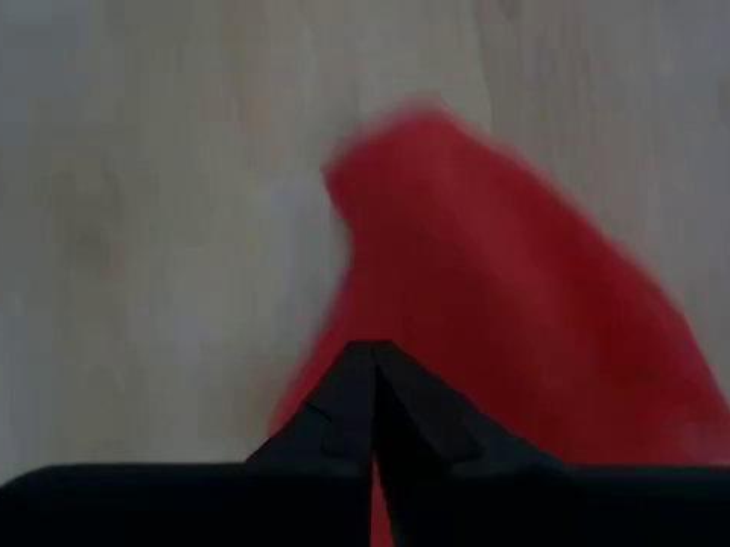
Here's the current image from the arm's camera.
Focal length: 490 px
[INFO] foreground pick, point [58, 471] vs the bandage at [517, 304]: point [58, 471]
[INFO] depth at point [700, 461] (mm): 154
[INFO] point [368, 354] vs point [279, 208] nearer: point [368, 354]
[INFO] depth reading for point [107, 67] (mm): 164
[INFO] point [283, 321] range from camera (mm): 158
[INFO] depth of point [76, 102] (mm): 163
